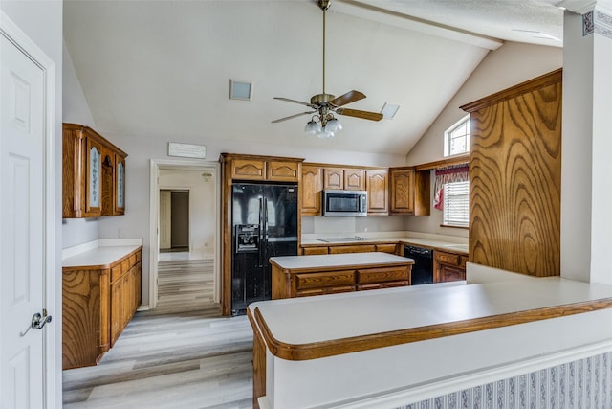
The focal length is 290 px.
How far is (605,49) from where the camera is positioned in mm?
1539

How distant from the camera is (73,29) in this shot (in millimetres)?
2951

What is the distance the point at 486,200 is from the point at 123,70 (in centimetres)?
396

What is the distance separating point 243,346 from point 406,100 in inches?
160

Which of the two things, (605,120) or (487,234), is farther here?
(487,234)

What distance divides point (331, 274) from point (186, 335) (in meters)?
1.84

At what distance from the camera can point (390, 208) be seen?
5.43 metres

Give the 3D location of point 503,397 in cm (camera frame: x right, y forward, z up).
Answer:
(80, 119, -78)

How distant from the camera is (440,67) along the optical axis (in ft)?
13.6

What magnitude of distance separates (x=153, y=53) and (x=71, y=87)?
988 mm

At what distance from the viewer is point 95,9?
2.82 meters

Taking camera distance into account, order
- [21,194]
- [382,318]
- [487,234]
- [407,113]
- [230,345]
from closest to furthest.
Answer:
[382,318], [21,194], [487,234], [230,345], [407,113]

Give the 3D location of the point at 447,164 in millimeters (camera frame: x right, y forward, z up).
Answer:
(2184, 4547, 622)

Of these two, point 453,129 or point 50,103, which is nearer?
point 50,103

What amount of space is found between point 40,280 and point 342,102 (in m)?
2.29

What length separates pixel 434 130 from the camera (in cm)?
512

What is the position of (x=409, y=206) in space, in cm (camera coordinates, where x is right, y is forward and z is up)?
(183, 518, -3)

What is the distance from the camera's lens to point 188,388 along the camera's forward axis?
2.36 metres

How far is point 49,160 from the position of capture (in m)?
1.47

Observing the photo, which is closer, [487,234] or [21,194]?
[21,194]

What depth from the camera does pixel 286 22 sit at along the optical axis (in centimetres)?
326

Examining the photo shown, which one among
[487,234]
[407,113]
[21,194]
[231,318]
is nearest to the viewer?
[21,194]

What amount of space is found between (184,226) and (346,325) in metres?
10.1
